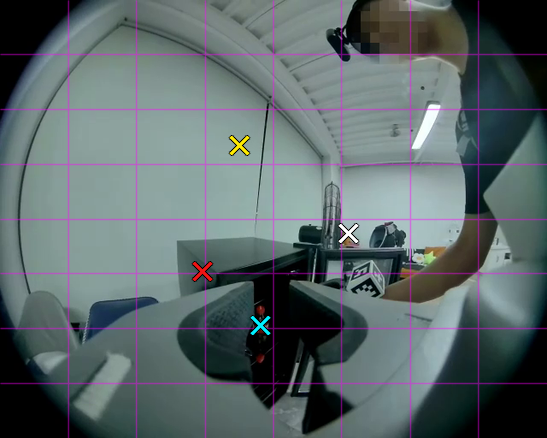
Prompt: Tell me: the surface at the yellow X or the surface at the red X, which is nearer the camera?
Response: the surface at the red X

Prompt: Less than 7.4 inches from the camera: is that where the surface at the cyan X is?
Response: nope

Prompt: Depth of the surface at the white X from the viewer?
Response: 99.6 inches

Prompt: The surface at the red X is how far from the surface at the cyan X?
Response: 12.7 inches

